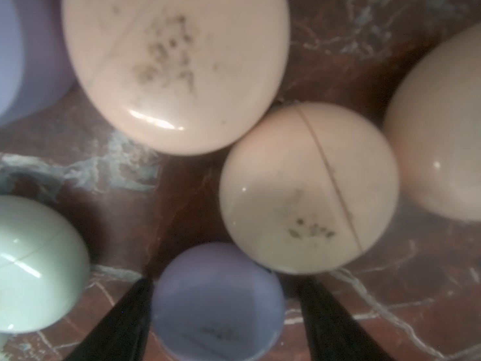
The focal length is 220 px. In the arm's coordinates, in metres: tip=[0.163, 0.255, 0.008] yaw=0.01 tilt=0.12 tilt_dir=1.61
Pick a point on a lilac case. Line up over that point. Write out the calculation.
Lilac case: pixel (218, 308)
Spot straight below the gripper: (227, 290)
Gap right in the image ≈ -0.003 m
Gap up in the image ≈ 0.012 m (measured in the arm's xy plane; from this camera angle, the point appears below the landing spot)
Image right, in the arm's axes = (cos(yaw), sin(yaw)) = (cos(0.01), sin(0.01)) = (1.000, 0.010)
Image up, in the arm's axes = (-sin(yaw), cos(yaw)) = (-0.010, 1.000)
Move = gap right × image right + gap up × image up = -0.003 × (1.000, 0.010) + 0.012 × (-0.010, 1.000) = (-0.003, 0.012) m
Target = tip + move = (0.163, 0.255) + (-0.003, 0.012) = (0.160, 0.267) m
Length of the move = √((-0.003)² + 0.012²) = 0.012 m
Lined up to begin with (within 0.02 m)? 0.012 < 0.02, so yes
